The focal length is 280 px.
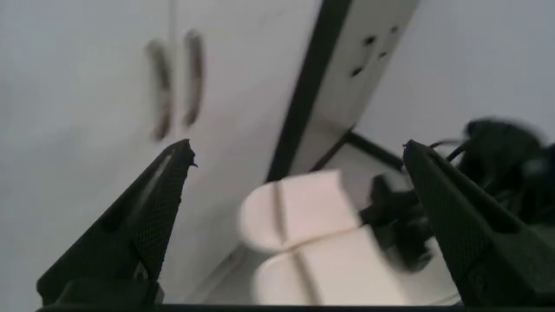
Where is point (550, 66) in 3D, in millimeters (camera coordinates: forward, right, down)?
(921, 909, -307)

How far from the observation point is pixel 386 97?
53.03 inches

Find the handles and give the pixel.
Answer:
(166, 82)

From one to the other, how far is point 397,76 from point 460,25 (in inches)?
11.49

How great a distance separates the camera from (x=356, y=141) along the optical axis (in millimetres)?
1507

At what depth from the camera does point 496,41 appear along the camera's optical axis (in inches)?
40.86

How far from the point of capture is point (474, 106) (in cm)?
116.2

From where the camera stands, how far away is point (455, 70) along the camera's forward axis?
1154 mm

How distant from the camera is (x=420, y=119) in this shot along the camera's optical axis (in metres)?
1.27

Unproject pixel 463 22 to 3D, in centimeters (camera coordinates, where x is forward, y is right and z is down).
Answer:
(106.8, 72.2, -52.2)

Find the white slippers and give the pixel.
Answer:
[303, 226]

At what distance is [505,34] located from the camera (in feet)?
3.31

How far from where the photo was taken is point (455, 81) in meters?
1.17
